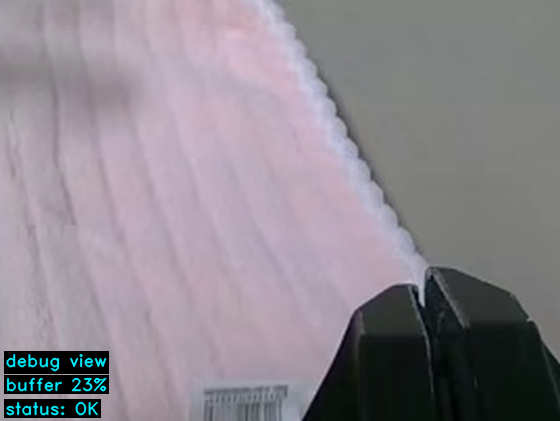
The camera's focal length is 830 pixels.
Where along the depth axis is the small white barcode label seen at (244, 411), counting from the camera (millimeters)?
182
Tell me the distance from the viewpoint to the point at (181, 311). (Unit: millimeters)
215
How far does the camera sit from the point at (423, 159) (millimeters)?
279
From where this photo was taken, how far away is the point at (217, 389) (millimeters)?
192
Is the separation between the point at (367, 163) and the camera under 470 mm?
Yes
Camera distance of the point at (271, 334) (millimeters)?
210
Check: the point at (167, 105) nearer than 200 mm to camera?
No
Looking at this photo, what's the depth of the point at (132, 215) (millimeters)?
243
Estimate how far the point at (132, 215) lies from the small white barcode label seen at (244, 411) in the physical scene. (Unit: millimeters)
83
